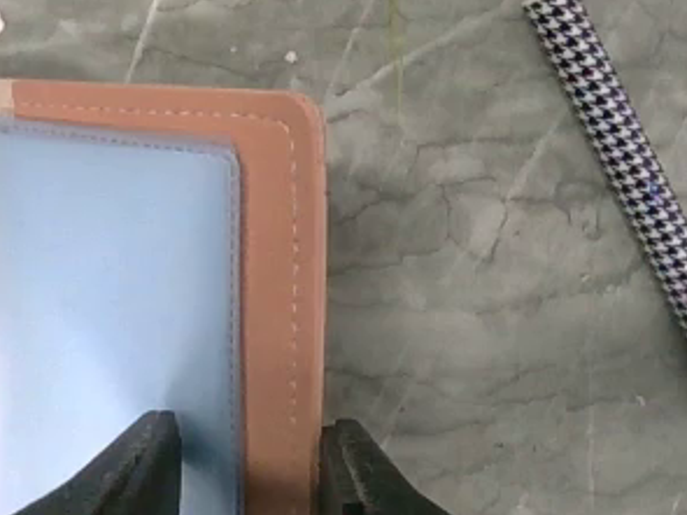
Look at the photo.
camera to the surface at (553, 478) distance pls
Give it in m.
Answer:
0.191m
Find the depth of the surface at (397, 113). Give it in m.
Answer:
0.173m
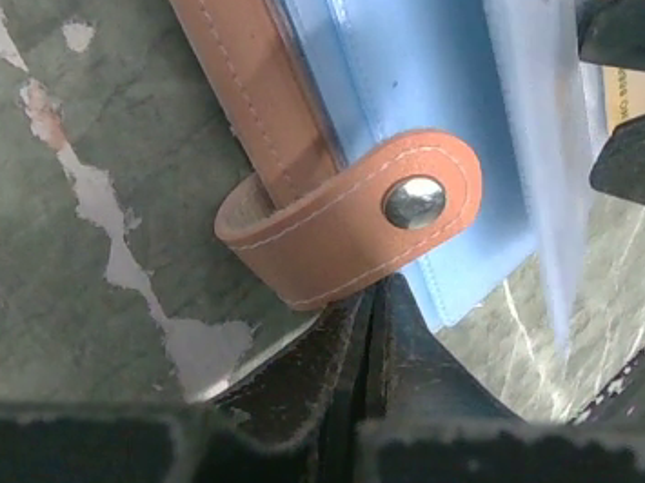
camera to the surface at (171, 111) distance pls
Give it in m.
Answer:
0.114m
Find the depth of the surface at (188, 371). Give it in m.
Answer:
0.137m
